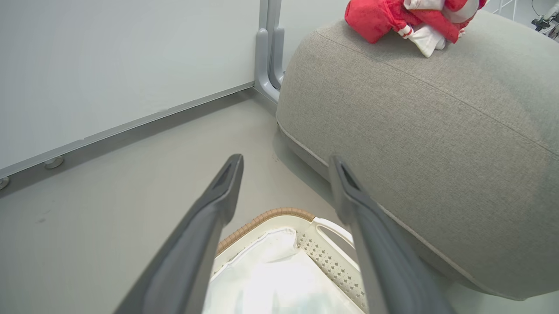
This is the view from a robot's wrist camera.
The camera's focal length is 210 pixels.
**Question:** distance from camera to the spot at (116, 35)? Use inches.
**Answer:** about 15.6 inches

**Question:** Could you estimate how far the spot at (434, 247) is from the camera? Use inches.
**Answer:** about 13.8 inches

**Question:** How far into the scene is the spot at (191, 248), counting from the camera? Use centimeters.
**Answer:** about 6.6 centimeters

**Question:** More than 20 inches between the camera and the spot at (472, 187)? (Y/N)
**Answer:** N

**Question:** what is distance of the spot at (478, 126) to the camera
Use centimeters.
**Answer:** about 26.3 centimeters

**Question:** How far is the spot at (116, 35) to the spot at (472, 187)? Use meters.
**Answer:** about 0.660 meters

